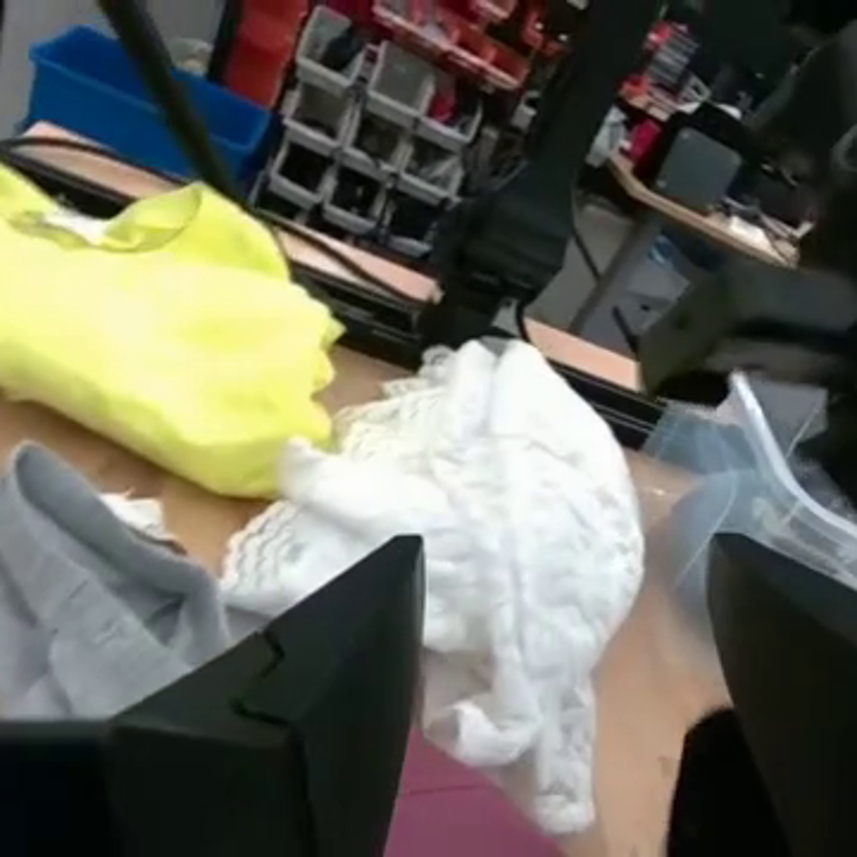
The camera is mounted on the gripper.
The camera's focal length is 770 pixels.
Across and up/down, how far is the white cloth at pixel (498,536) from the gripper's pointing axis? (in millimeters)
The gripper should go 7 mm left and 121 mm down.
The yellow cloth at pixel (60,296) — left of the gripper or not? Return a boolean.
true
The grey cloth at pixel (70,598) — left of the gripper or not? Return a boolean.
true
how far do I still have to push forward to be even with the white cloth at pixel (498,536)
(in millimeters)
The white cloth at pixel (498,536): 230 mm.
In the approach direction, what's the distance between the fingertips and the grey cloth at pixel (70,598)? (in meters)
0.153 m in the pointing direction.
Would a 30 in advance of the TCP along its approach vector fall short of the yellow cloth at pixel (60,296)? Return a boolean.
false
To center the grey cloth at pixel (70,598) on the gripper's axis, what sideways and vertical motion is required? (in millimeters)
The sideways and vertical offset from the gripper's axis to the grey cloth at pixel (70,598) is 171 mm left and 107 mm down.
